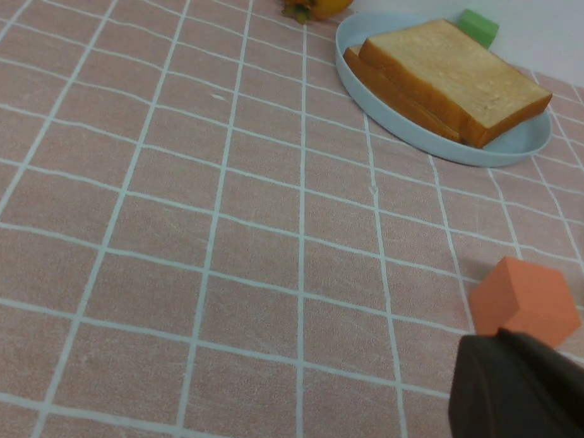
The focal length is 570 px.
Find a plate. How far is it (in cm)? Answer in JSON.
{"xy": [521, 142], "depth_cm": 46.2}
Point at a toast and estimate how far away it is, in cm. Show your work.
Position in the image: (439, 67)
Endpoints: (386, 32), (517, 124)
Apparent size = √((517 - 386)² + (124 - 32)²) = 160 px
True size ≈ 12.7 cm
Distance from the camera = focal length × true size / apparent size = 570 × 12.7 / 160 = 45.2 cm
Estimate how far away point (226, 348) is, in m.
0.269
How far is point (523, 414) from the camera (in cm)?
8.9
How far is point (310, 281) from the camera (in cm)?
32.5
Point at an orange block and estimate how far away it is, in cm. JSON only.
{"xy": [521, 298], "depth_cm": 28.8}
